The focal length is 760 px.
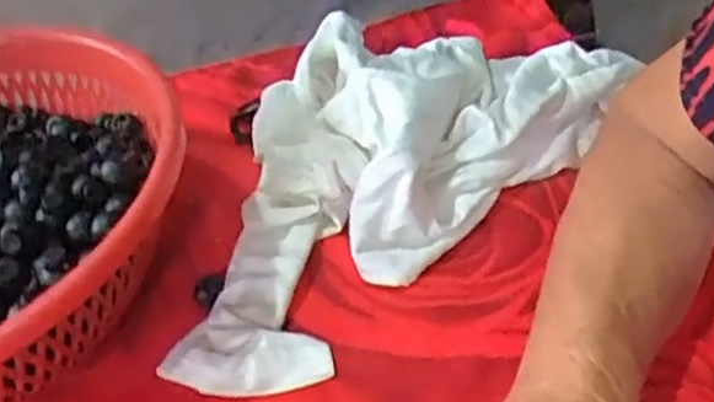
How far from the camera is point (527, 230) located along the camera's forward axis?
15.77 inches

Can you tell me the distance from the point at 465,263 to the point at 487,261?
11 mm

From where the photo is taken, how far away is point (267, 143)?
45.0 cm

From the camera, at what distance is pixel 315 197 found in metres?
0.411

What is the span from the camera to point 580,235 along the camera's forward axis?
1.103 feet

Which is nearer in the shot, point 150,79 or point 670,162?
point 670,162

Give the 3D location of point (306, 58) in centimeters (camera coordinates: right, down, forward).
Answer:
(-3.0, -8.4, 44.5)

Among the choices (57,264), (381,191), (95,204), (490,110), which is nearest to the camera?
(57,264)

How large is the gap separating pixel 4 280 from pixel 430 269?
196 millimetres

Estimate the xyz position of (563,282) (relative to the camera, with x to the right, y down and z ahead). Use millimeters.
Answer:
(89, 35, 324)

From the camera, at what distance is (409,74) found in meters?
0.410

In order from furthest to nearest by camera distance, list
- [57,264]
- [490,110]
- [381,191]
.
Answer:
[490,110]
[381,191]
[57,264]

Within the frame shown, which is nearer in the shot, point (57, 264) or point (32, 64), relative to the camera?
point (57, 264)

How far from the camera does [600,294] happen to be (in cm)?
30.7

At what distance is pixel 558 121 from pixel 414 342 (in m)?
0.154

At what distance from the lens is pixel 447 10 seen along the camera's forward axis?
54.4cm

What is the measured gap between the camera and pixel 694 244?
1.104 feet

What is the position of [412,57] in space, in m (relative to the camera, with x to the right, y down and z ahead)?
(0.031, -0.081, 0.427)

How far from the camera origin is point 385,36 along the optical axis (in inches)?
20.02

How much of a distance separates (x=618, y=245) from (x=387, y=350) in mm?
117

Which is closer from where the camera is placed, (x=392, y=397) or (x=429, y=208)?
(x=392, y=397)

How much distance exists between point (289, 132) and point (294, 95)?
0.026 metres

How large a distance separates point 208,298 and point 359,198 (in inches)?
3.61
